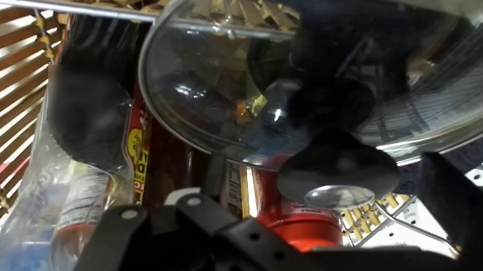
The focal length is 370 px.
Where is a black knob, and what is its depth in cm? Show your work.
Pixel: (338, 165)
Edges: (295, 154), (380, 197)
Size in pixels = sqrt((380 - 295)^2 + (197 - 154)^2) = 95 px
Actual size ≈ 4.0 cm
Depth = focal length * actual size / size in pixels = 370 * 4.0 / 95 = 15.6 cm
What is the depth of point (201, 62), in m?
0.174
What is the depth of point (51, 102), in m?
0.187
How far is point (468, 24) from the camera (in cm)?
15.4
